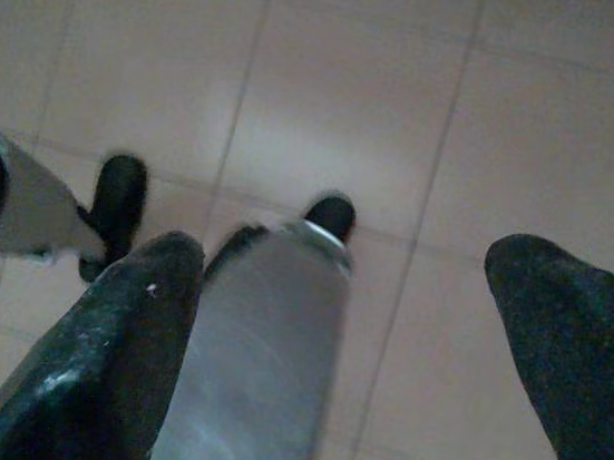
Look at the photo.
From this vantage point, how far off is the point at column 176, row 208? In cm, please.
67.3 cm
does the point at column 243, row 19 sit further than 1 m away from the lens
No
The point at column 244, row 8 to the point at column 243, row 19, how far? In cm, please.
1.6 cm
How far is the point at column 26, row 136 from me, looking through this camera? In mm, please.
697 mm
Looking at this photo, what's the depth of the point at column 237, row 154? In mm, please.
660 mm
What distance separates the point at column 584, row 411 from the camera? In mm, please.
69 mm
